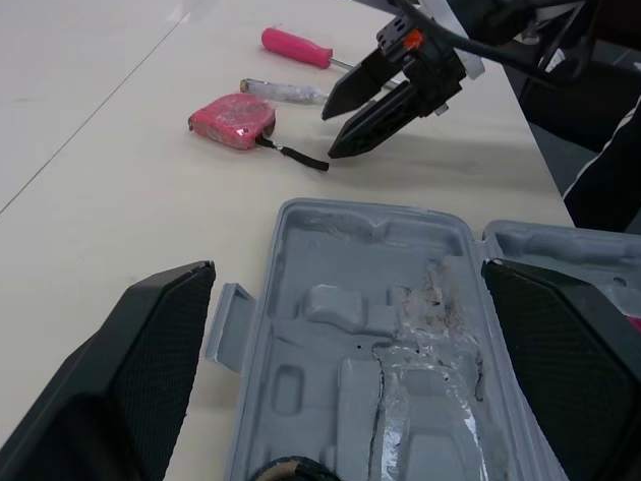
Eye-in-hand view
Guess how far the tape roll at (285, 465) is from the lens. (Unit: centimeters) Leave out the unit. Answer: 16.2
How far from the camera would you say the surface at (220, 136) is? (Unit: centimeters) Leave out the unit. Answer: 32.3
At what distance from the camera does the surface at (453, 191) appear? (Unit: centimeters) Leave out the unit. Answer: 30.5
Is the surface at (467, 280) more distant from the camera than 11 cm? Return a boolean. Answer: True
